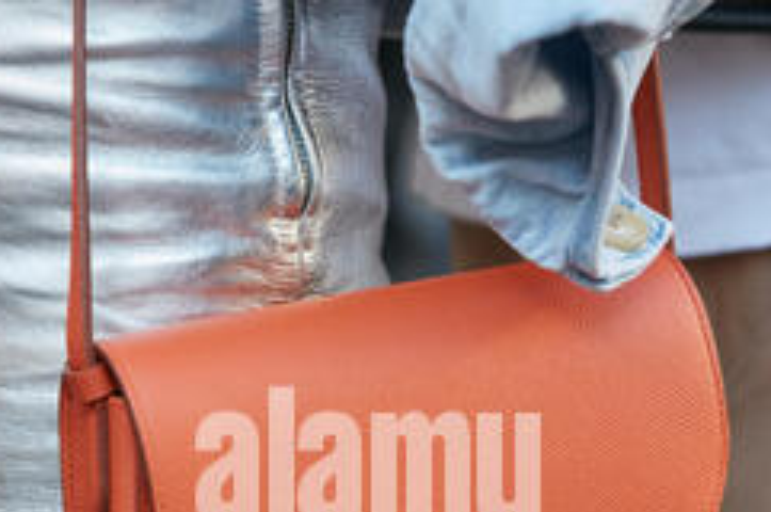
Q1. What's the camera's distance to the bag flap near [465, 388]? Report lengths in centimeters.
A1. 92.9 centimeters

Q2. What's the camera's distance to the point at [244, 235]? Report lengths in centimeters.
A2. 96.6 centimeters

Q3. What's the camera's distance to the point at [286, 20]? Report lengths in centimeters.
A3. 94.4 centimeters

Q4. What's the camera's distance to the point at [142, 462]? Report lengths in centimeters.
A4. 89.7 centimeters

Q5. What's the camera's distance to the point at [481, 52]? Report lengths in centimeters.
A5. 84.4 centimeters

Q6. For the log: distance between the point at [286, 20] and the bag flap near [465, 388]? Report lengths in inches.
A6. 6.0 inches

